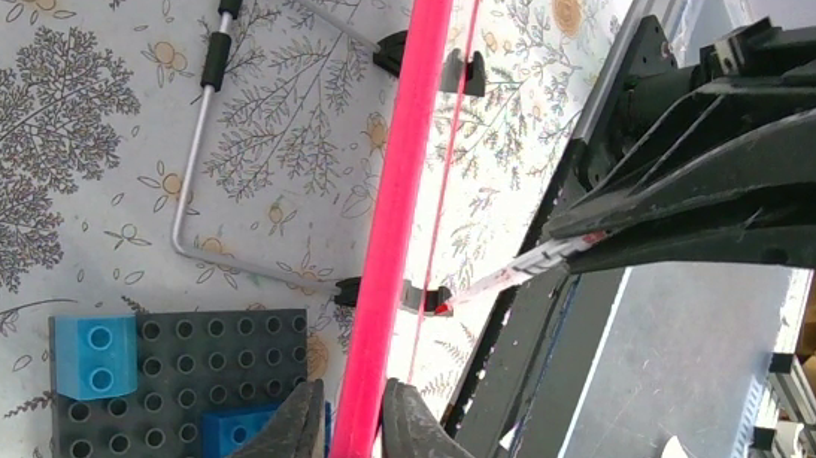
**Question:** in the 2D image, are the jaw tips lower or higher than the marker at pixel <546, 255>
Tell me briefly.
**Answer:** The jaw tips are lower in the 2D image.

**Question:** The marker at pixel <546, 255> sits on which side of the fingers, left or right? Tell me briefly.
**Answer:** Hmm, right.

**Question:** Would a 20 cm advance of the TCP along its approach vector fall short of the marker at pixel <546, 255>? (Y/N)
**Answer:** N

